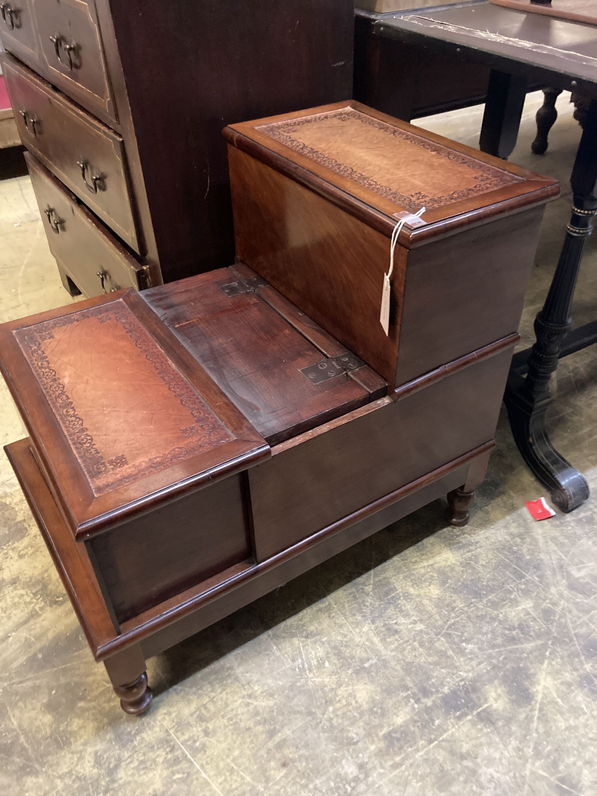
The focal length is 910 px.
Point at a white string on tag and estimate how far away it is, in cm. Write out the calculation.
Position in the image: (388, 275)
Endpoints: (386, 336), (412, 213)
Apparent span = √((412 - 386)² + (336 - 213)²) = 126 px
Real span ≈ 17.0 cm
Distance = focal length × real span / apparent span = 910 × 17.0 / 126 = 122.8 cm
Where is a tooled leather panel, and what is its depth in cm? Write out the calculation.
Position in the image: (389, 158)
Endpoints: (260, 126), (518, 181)
Apparent span = √((518 - 260)² + (181 - 126)²) = 264 px
Real span ≈ 38.7 cm
Distance = focal length × real span / apparent span = 910 × 38.7 / 264 = 133.4 cm
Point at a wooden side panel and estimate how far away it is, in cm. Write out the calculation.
Position in the image: (299, 563)
Endpoints: (144, 649), (474, 462)
Apparent span = √((474 - 144)² + (649 - 462)²) = 379 px
Real span ≈ 58.3 cm
Distance = focal length × real span / apparent span = 910 × 58.3 / 379 = 140.0 cm
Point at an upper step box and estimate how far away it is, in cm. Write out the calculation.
Position in the image: (352, 223)
Endpoints: (231, 156), (522, 295)
Apparent span = √((522 - 231)² + (295 - 156)²) = 322 px
Real span ≈ 46.2 cm
Distance = focal length × real span / apparent span = 910 × 46.2 / 322 = 130.6 cm
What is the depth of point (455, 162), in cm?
133.0
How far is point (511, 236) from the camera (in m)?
1.269
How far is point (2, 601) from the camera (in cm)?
152.5
